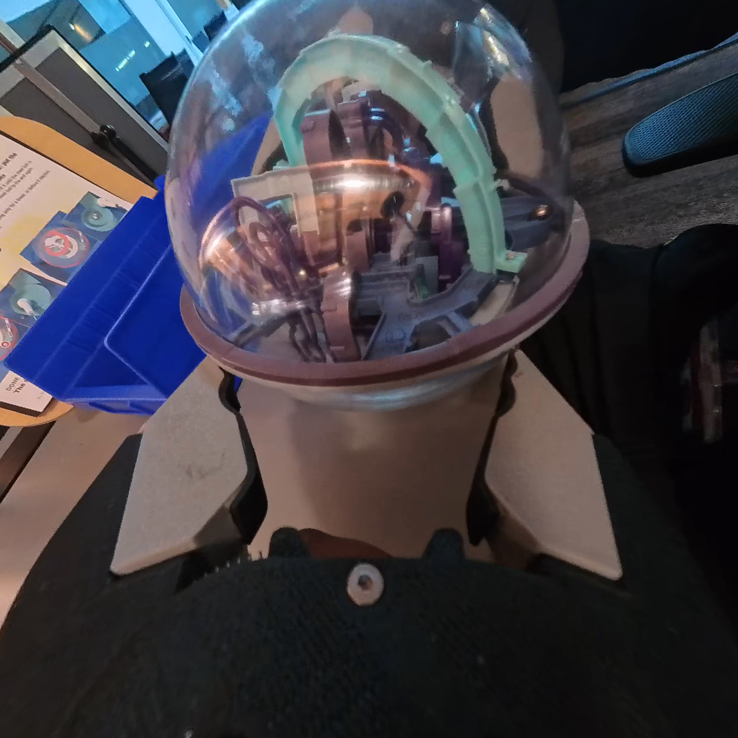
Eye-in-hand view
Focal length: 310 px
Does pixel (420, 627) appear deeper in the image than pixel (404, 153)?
no
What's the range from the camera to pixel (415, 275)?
It's 82 mm away.
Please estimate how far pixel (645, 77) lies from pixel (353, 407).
2111 mm or so.
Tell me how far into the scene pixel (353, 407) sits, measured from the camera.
104 mm, roughly.
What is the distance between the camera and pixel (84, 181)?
Approximately 396 mm.
